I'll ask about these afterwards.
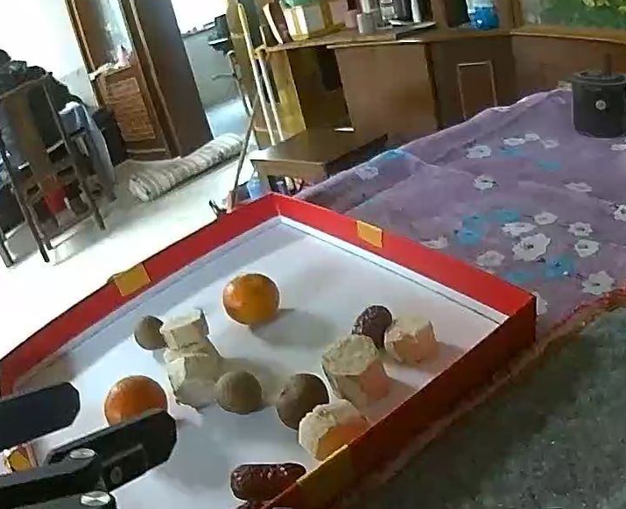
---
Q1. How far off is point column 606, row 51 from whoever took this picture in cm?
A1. 118.1

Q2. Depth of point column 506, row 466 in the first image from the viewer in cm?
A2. 19.3

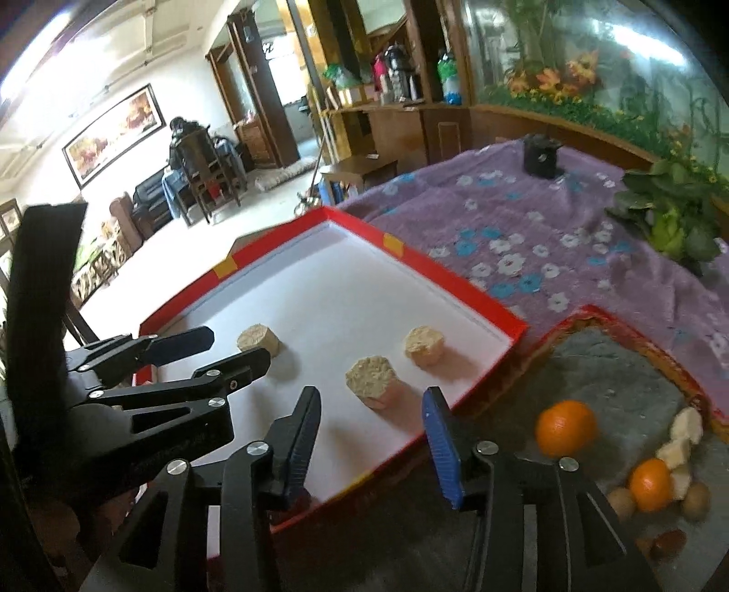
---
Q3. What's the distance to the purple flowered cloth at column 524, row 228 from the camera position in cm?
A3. 25.6

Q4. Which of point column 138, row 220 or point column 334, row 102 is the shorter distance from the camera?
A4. point column 334, row 102

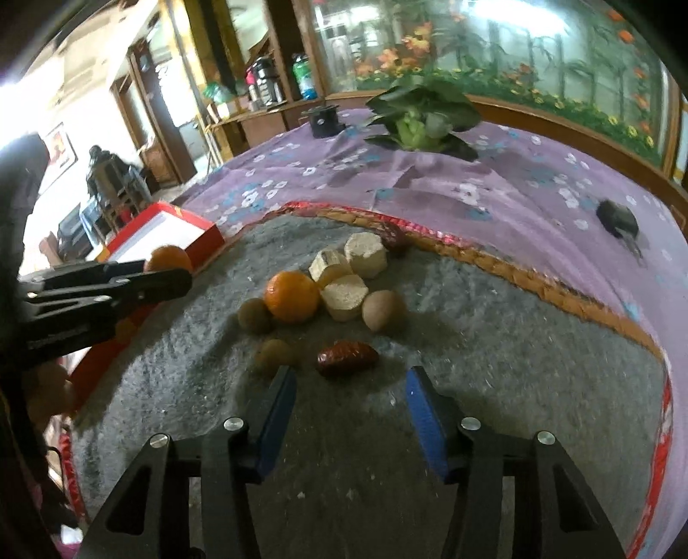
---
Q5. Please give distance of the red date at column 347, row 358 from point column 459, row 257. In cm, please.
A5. 10.5

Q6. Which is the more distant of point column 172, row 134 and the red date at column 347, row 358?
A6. point column 172, row 134

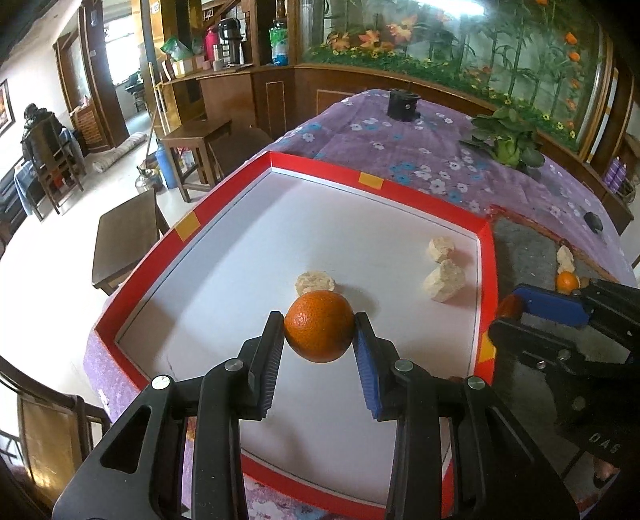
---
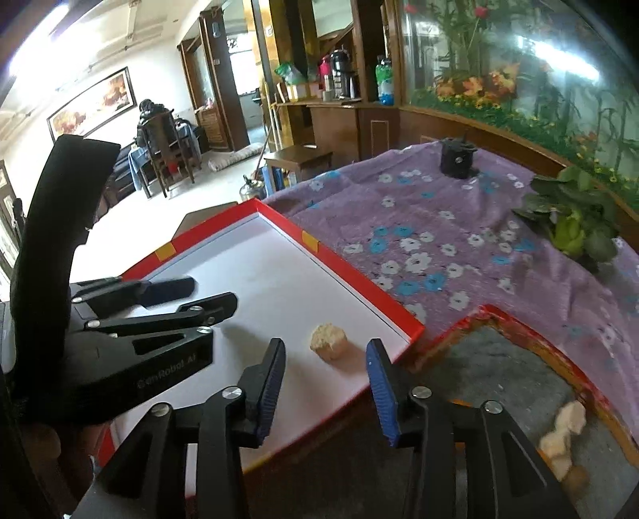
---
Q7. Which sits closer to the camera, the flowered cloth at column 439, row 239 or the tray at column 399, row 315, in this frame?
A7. tray

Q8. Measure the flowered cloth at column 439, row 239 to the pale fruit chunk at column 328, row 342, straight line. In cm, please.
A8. 17.6

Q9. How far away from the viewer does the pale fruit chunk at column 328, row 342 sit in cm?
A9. 16.5

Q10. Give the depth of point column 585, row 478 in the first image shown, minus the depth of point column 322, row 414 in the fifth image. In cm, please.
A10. 3.3

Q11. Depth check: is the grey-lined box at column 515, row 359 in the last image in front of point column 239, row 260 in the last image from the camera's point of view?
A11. yes

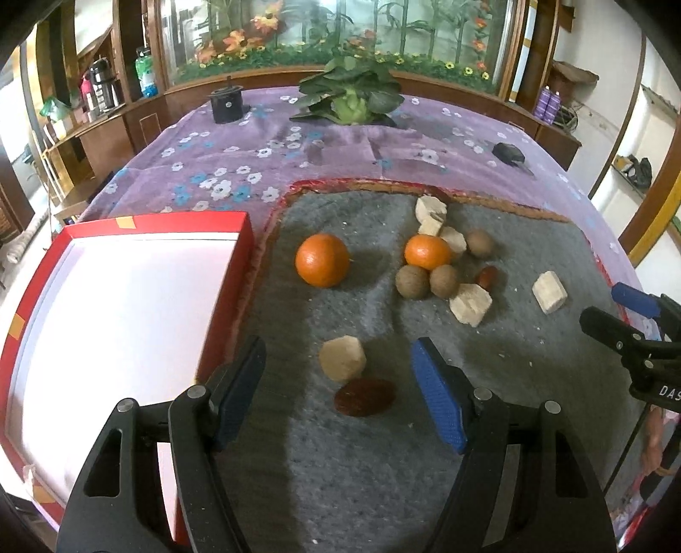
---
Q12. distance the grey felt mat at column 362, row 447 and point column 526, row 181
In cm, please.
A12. 41.4

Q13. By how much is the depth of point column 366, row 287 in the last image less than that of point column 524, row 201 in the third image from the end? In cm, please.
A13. 10.5

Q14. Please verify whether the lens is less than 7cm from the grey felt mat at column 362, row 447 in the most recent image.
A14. no

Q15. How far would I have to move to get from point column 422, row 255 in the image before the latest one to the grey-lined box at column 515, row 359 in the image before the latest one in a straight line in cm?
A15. 13.5

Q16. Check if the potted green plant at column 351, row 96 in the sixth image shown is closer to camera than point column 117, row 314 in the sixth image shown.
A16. no

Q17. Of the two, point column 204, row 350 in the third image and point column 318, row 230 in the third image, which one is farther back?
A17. point column 318, row 230 in the third image

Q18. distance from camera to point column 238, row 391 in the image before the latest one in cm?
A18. 7.4

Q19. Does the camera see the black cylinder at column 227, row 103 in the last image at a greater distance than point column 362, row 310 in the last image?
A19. yes

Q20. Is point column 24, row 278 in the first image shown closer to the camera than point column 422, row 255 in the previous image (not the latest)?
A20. no

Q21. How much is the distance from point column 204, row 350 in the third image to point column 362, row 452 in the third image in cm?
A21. 12.3

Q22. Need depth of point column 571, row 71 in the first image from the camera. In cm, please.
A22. 129.8

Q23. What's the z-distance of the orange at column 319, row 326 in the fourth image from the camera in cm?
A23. 10.0

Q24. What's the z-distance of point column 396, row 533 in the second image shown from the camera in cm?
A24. 11.3

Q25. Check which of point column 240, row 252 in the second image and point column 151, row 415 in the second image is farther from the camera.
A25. point column 240, row 252 in the second image

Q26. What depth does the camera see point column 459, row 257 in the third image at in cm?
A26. 17.0

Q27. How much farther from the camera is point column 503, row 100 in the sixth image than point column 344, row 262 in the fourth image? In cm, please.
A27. 77.8

